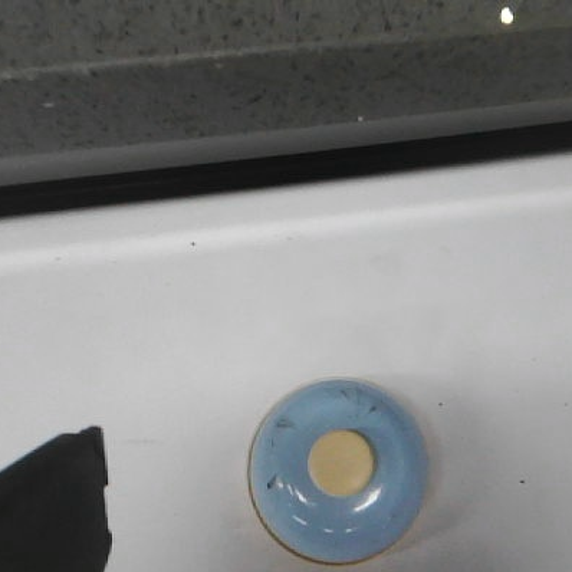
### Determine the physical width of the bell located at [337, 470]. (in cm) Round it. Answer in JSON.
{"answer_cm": 6}

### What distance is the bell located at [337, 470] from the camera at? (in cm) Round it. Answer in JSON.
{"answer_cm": 22}

